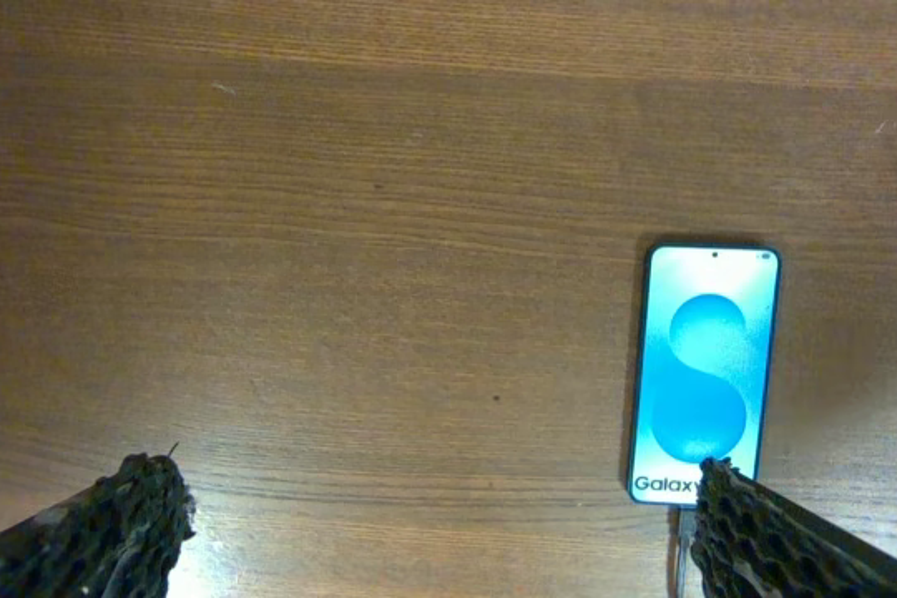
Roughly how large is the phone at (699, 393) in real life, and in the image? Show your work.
Real size ~ 15.9 cm
Opposite edges: (688, 505), (715, 246)
Apparent size = sqrt((715 - 688)**2 + (505 - 246)**2) = 260 px
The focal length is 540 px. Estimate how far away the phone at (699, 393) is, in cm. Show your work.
Depth = focal length * real size / apparent size = 540 * 15.9 / 260 = 33.0 cm
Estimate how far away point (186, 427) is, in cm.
34.2
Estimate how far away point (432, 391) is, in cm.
33.4
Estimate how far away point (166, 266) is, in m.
0.330
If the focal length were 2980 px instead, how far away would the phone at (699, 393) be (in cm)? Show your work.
Depth = focal length * real size / apparent size = 2980 * 15.9 / 260 = 182.2 cm
